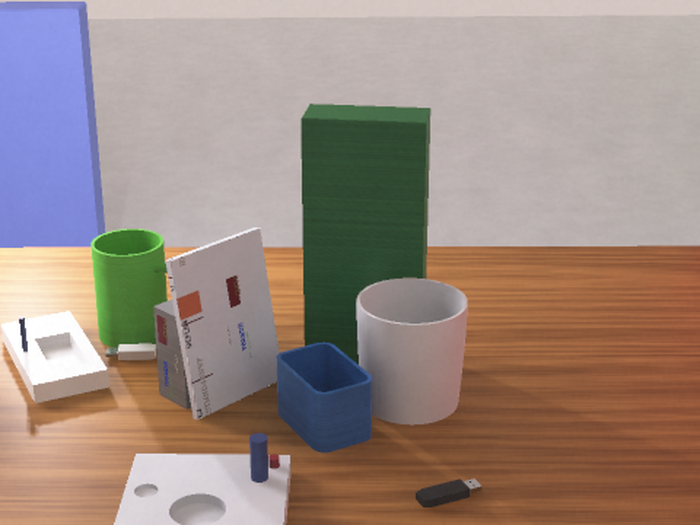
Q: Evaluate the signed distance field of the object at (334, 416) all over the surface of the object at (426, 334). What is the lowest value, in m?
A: 0.013 m
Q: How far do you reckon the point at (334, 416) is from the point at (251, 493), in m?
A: 0.112 m
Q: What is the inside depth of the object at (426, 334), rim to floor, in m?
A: 0.095 m
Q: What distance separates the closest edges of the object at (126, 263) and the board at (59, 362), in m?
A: 0.019 m
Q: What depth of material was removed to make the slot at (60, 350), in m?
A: 0.013 m
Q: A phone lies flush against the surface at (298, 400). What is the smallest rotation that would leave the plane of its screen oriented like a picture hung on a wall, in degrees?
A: 0°
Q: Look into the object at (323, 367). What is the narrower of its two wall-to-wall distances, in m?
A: 0.050 m
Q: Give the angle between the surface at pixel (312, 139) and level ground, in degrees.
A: 90°
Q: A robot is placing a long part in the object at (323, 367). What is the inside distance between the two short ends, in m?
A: 0.079 m
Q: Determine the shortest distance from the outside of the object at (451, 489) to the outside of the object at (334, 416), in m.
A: 0.094 m
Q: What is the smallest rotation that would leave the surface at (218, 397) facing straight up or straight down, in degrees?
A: 80°
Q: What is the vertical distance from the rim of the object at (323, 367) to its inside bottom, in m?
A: 0.053 m
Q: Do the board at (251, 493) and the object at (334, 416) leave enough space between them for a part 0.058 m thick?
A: no
